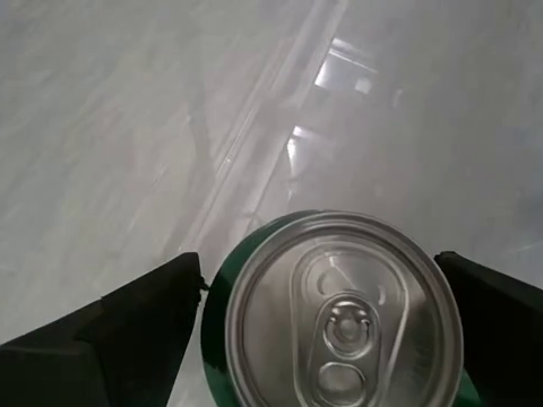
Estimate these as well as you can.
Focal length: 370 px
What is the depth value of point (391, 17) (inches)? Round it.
Around 12 inches
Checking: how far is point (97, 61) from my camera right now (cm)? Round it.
Around 25 centimeters
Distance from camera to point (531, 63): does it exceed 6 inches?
Yep
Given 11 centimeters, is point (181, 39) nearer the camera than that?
Nope
